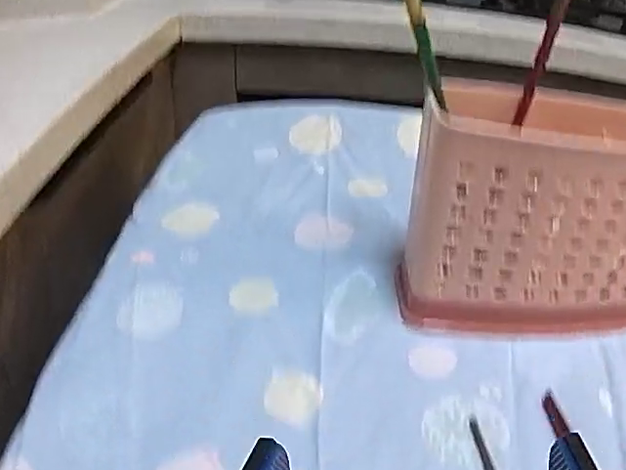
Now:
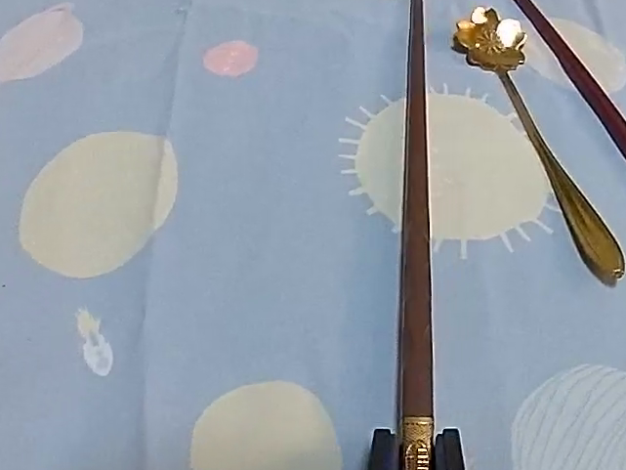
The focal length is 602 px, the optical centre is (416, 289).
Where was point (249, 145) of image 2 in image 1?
out of view
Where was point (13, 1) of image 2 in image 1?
[157, 417]
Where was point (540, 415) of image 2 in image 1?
out of view
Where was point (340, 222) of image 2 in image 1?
out of view
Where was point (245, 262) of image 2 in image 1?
out of view
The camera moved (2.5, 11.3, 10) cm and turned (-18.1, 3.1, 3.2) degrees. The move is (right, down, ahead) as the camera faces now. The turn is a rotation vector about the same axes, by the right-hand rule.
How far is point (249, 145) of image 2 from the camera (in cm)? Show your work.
Match in image 1: out of view, so can't triangulate
Depth ≈ 17.4 cm
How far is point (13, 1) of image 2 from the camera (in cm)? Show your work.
Match in image 1: (157, 417)
Lens distortion: too large to triangulate
Depth ≈ 20.6 cm
